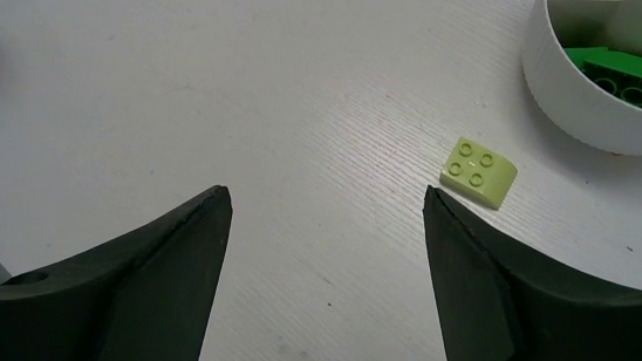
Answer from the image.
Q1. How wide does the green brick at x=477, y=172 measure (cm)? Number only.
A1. 4.7

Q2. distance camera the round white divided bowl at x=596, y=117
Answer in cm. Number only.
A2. 27.3

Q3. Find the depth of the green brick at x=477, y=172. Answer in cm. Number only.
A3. 32.0

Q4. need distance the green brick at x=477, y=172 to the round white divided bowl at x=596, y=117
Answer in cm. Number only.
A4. 8.3

